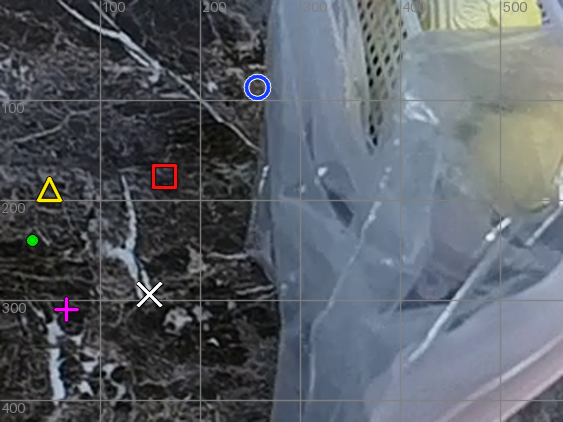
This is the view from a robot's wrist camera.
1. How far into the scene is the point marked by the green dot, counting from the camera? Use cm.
30.1
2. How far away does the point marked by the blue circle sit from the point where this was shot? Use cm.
43.8
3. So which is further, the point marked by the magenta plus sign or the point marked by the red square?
point marked by the red square
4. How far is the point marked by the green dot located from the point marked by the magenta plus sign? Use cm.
3.8
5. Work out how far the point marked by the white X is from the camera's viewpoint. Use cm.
32.6
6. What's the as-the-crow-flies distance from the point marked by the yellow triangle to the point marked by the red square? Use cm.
7.0
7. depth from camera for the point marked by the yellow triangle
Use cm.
31.8
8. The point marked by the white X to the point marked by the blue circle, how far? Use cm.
17.6
